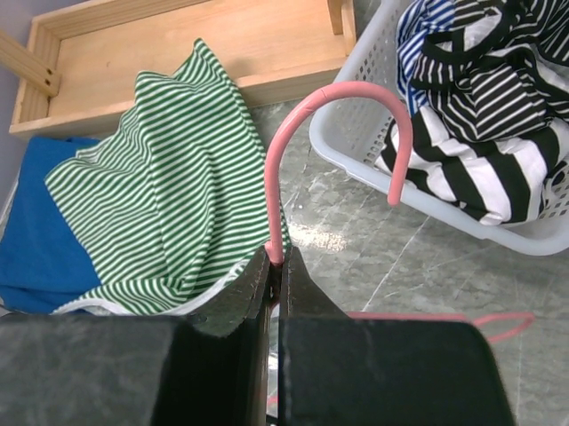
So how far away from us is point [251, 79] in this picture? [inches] ~18.7 inches.
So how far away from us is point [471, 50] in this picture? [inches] ~11.8 inches.
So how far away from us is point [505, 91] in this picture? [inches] ~11.5 inches.
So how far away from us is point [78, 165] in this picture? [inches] ~20.0 inches.
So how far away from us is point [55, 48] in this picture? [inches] ~25.8 inches.
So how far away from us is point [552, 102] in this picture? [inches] ~11.0 inches.
